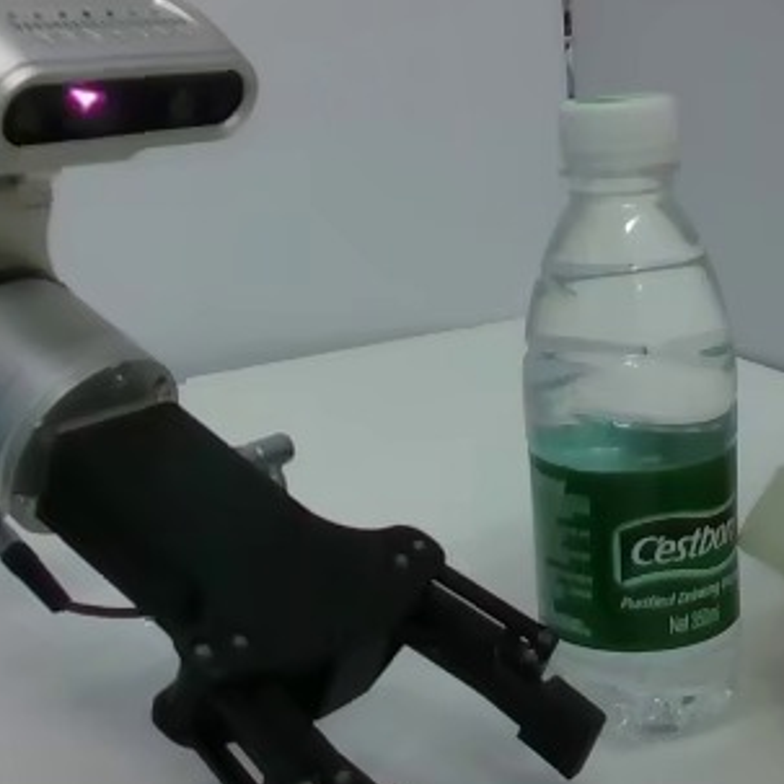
30 mm wide hole, the bottle pass or not
Return JSON.
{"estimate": false}
Tell me the actual length of the bottle. Answer in mm. Return JSON.
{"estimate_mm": 177}
depth from camera for the bottle
Answer in mm. Return JSON.
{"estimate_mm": 415}
